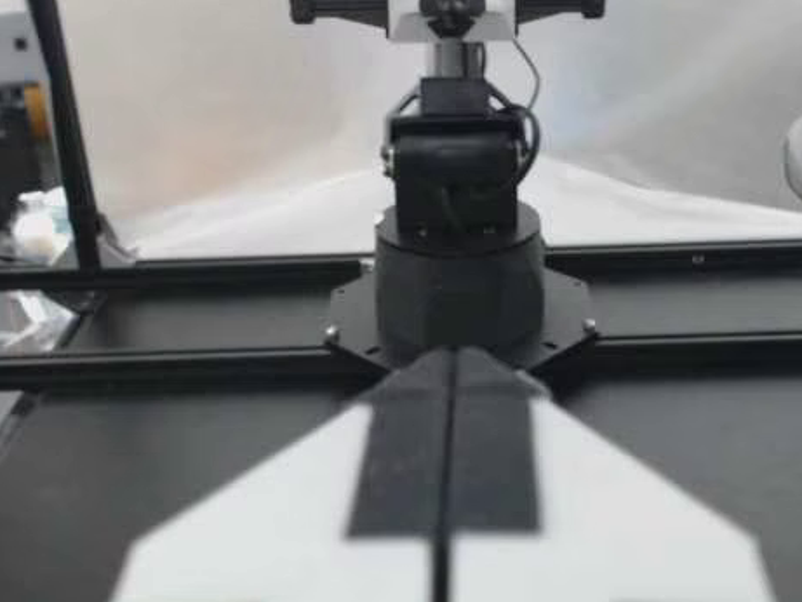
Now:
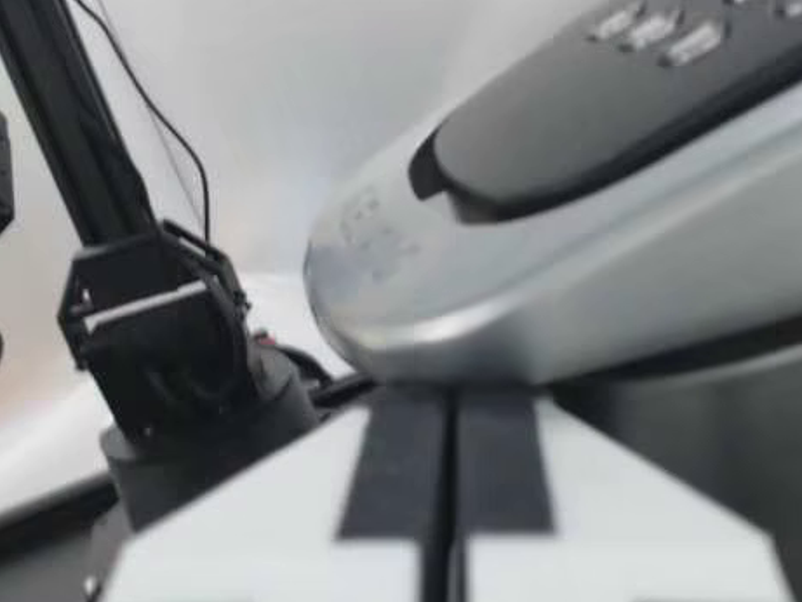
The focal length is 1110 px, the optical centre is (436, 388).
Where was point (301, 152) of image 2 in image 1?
[581, 35]
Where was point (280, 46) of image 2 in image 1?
out of view
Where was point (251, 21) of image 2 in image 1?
out of view
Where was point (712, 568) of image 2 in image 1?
on the gripper
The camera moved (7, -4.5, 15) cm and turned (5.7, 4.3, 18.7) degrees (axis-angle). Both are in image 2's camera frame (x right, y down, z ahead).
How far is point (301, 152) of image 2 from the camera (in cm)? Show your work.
Match in image 1: (581, 35)
Lens distortion: small
Corrected for the turn = (581, 35) rotated by (-5.7, -4.3, -18.7) degrees = (396, 139)
Shift in x = 396 - 301 = 95 px
Pixels from centre = 396 - 436 = -40 px
Depth = (focal length * move right - pixels from centre * move ahead) / shift = (1110 * 7 - (-40) * 15) / 95 = (7770 - (-600)) / 95 = 8370 / 95 = 88.1 cm
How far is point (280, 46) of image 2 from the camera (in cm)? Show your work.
Match in image 1: out of view, so can't triangulate
Depth: about 84.2 cm
